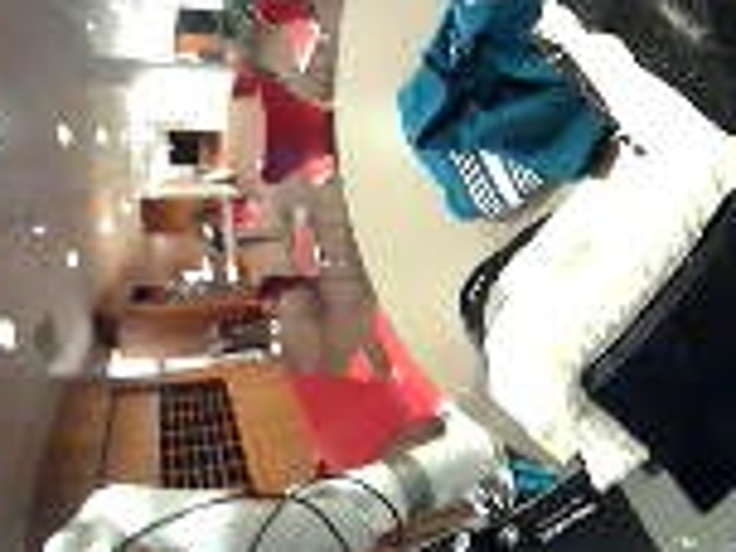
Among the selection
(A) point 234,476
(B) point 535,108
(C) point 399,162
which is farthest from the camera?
(A) point 234,476

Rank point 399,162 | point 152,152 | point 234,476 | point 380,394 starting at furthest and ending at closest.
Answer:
point 152,152, point 234,476, point 380,394, point 399,162

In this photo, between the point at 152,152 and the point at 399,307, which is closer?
the point at 399,307

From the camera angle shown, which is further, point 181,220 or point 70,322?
point 181,220

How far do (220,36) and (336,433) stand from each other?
503.4 centimetres

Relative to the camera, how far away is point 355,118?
67.8 cm

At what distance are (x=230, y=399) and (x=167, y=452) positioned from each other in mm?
964

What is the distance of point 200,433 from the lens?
3.721 meters

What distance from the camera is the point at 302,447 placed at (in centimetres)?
371.1

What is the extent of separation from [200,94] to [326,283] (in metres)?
3.551

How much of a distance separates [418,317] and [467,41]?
0.416 metres

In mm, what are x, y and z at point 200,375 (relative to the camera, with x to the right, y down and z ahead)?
(-2023, 1285, 4404)

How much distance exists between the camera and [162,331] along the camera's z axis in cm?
502.6

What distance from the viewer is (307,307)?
12.115 ft

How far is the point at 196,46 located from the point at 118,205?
262.8cm

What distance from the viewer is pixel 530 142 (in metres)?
0.292

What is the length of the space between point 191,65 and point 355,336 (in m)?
4.213

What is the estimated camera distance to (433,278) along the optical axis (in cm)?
52.3

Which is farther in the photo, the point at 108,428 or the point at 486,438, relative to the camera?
the point at 108,428

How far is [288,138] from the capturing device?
1.514 m

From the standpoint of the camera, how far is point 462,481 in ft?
1.748

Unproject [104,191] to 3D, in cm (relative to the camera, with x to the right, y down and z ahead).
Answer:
(-369.1, -96.9, 442.3)

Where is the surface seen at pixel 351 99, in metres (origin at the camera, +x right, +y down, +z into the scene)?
(-0.038, -0.352, 0.685)
